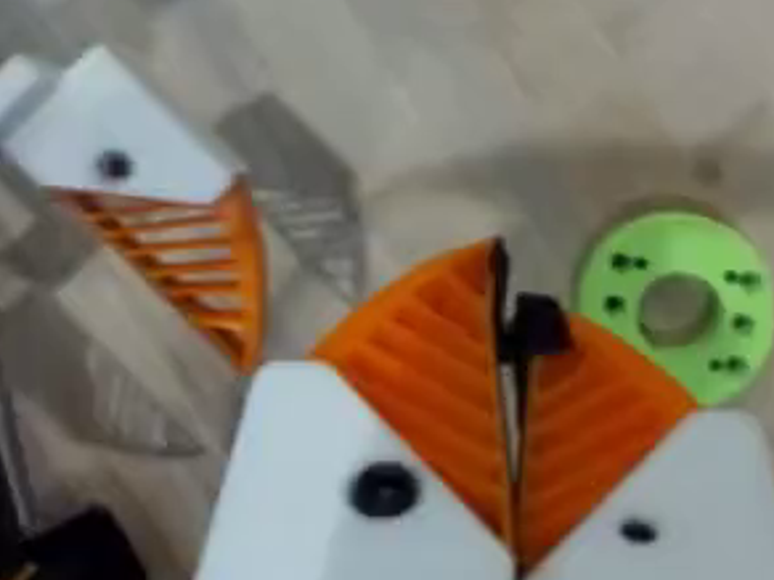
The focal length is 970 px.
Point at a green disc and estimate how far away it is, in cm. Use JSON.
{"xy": [677, 284], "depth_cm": 44.2}
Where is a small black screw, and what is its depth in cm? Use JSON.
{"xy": [388, 485], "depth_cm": 14.4}
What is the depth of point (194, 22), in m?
0.433
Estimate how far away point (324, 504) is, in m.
0.139
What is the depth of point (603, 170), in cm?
43.8
